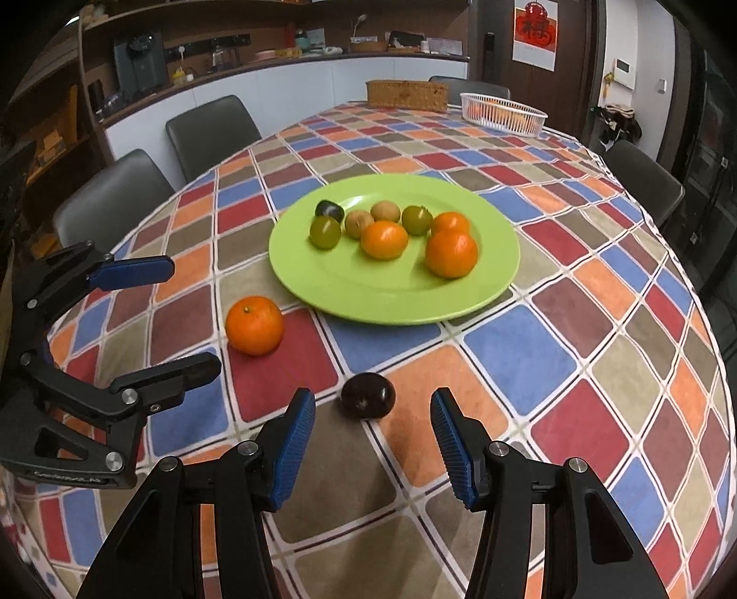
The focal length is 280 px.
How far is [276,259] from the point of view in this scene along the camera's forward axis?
21.3 cm

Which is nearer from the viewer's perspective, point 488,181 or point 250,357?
point 250,357

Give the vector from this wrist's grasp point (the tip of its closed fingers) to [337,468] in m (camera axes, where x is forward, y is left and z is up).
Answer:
(0.006, 0.020, -0.044)

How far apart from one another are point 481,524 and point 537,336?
0.134 meters

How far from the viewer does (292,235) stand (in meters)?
0.240

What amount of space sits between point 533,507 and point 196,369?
18.6 centimetres

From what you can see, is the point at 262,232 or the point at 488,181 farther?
the point at 488,181

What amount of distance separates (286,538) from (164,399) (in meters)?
0.093

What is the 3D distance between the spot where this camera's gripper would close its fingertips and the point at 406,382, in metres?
0.042

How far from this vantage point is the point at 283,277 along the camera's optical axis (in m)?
0.199

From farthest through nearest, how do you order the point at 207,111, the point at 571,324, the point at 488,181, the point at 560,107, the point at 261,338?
the point at 560,107 → the point at 207,111 → the point at 488,181 → the point at 571,324 → the point at 261,338

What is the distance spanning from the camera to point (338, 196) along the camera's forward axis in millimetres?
284

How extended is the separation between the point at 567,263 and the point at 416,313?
185mm

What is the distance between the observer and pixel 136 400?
77 millimetres

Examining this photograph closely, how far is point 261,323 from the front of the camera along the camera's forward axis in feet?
0.540

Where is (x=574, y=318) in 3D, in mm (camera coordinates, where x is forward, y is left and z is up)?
(191, -166, -1)

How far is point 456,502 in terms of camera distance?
12.0 centimetres

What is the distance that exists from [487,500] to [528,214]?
0.324 meters

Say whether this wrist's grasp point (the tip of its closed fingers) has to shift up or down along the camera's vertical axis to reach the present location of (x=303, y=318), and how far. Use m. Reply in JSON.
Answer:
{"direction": "up", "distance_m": 0.036}

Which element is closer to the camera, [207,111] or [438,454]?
[438,454]

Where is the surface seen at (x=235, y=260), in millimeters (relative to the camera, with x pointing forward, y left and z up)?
(249, 133, 55)

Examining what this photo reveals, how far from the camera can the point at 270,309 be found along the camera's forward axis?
0.562 ft

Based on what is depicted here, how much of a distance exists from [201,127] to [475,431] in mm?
1151

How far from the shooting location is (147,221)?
343 mm

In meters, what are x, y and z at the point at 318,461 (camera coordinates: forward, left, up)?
(0.138, 0.029, -0.078)

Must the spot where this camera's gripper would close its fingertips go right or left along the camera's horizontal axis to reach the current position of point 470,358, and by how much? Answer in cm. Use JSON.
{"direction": "right", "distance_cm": 6.2}

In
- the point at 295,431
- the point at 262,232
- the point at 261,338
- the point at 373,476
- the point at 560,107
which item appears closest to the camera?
the point at 295,431
